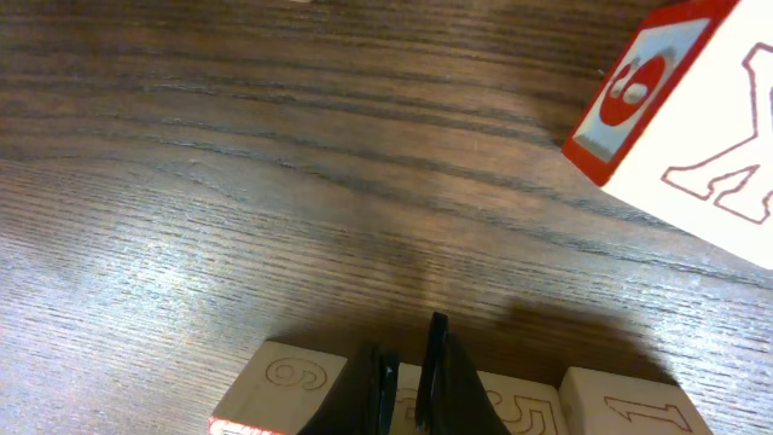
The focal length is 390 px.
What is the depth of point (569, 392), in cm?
10.4
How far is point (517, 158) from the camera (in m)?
0.091
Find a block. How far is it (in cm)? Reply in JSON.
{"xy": [612, 404], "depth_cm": 9.8}
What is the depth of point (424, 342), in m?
0.115
